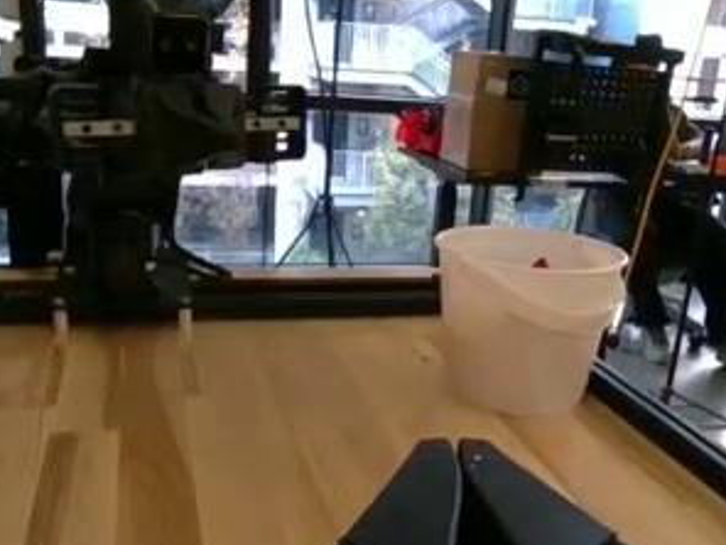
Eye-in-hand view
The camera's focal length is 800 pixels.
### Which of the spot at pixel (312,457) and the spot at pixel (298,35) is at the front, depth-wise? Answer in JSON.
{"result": "spot at pixel (312,457)"}

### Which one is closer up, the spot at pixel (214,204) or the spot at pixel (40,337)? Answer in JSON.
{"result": "spot at pixel (40,337)"}

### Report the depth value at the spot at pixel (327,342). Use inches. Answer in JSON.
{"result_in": 28.1}

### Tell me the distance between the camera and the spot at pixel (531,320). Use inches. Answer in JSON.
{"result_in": 21.6}

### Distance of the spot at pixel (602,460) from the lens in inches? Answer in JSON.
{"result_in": 20.8}

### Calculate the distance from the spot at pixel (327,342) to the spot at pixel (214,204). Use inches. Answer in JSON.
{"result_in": 125.4}

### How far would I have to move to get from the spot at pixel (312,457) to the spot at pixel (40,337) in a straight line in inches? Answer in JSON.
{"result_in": 12.0}

